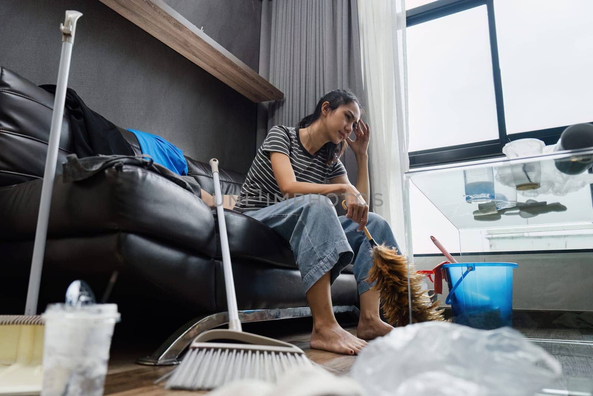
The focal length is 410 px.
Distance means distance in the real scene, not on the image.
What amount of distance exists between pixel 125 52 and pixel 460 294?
1957 millimetres

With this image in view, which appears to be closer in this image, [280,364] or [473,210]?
[280,364]

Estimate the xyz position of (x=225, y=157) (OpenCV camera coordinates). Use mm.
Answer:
(-483, -274, 2791)

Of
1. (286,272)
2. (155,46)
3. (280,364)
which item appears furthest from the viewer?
(155,46)

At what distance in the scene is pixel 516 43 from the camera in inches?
100

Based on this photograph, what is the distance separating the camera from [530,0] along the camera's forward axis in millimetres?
2564

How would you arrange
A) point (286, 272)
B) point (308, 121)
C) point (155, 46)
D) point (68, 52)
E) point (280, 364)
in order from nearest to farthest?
point (280, 364), point (68, 52), point (286, 272), point (308, 121), point (155, 46)

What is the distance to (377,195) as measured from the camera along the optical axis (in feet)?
8.18

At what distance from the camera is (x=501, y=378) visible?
0.42 metres

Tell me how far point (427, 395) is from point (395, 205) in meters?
2.16

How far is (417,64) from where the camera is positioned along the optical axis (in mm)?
2869

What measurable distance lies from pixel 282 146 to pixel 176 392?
40.2 inches

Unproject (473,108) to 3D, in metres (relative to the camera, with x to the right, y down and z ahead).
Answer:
(1.14, -0.58, 2.63)

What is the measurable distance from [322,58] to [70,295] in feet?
8.72

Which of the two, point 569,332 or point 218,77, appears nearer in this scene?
point 569,332

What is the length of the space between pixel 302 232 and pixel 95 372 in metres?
0.78

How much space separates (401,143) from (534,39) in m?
1.04

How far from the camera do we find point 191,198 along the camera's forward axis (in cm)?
100

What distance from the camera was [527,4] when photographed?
256cm

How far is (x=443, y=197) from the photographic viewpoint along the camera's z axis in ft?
3.53

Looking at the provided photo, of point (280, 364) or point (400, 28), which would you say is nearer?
point (280, 364)

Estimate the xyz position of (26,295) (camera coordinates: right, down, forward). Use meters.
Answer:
(-0.65, 0.24, 0.99)

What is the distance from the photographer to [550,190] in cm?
96
